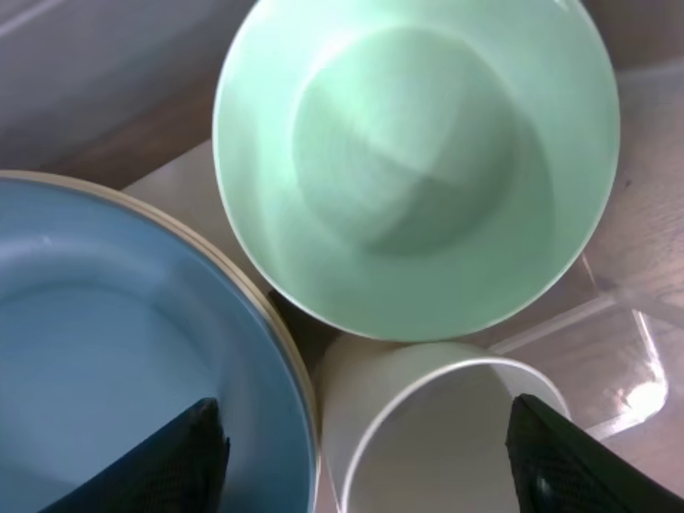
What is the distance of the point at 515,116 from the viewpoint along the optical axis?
167 mm

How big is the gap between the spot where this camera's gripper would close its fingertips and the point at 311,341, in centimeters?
13.2

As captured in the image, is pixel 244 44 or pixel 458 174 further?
pixel 458 174

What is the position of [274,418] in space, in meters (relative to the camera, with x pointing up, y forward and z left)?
(-0.062, 0.178, 0.026)

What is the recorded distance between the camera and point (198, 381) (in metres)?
0.211

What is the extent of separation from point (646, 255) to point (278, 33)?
0.618 ft

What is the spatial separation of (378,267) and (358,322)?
36 mm

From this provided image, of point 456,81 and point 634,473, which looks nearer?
point 634,473

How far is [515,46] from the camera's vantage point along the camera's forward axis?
0.495ft

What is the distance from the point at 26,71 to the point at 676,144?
28.3 cm

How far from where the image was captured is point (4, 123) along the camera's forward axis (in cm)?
20.7

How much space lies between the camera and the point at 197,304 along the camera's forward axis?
19.0cm

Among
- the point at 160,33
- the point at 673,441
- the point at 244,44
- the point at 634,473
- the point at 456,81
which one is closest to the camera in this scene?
the point at 634,473

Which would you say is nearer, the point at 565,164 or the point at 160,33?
the point at 565,164

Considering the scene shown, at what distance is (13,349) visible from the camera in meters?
0.207

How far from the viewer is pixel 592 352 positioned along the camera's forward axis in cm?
22.1

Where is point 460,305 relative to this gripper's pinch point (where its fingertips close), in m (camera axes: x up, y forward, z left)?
(0.017, 0.064, -0.036)

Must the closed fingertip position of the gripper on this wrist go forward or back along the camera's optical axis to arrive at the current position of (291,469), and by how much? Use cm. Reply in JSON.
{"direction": "forward", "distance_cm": 7.8}

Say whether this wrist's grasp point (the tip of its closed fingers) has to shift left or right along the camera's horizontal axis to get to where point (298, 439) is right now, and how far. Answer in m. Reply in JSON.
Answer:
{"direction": "left", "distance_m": 0.021}

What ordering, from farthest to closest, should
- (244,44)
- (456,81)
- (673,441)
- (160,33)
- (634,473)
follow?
(673,441) > (160,33) > (456,81) > (244,44) > (634,473)

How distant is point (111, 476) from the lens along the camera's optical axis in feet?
0.213

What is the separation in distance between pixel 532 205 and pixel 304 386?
0.342ft

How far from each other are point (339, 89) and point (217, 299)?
0.300 feet

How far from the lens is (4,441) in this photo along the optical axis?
215 mm

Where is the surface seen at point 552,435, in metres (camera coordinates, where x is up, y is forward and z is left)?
(-0.029, 0.072, -0.034)

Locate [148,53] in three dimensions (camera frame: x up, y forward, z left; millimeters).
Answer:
(85, 197, 80)

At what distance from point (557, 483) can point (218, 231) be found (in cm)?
17.5
